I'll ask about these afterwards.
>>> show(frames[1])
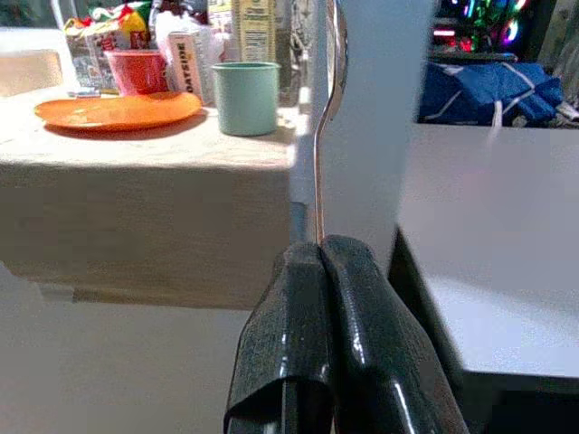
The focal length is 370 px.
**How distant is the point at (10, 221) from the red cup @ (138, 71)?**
0.347 m

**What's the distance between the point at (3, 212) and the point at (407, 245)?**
0.407 m

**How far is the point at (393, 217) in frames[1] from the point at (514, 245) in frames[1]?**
0.152 m

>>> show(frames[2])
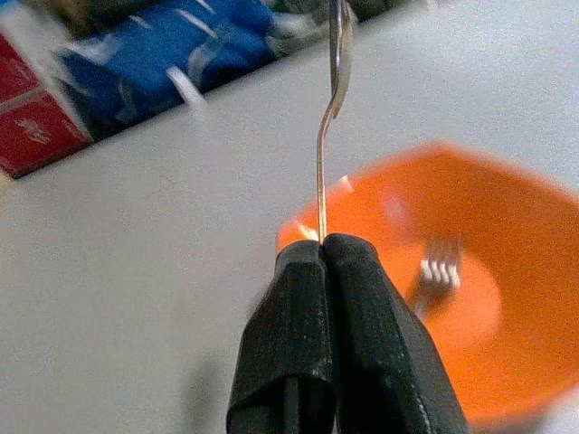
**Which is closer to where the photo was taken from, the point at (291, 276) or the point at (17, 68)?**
the point at (291, 276)

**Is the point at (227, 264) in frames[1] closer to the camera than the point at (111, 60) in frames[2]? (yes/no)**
yes

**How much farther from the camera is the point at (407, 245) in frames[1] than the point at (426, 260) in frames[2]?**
0.120 m

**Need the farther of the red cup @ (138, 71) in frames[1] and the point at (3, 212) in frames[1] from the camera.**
the red cup @ (138, 71) in frames[1]

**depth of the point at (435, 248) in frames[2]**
0.267 m

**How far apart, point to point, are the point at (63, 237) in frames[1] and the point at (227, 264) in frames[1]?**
0.169 m

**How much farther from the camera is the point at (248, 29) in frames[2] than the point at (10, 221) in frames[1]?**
0.282 m

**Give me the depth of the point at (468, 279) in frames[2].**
0.247 m

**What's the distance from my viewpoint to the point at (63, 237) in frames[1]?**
0.376 m

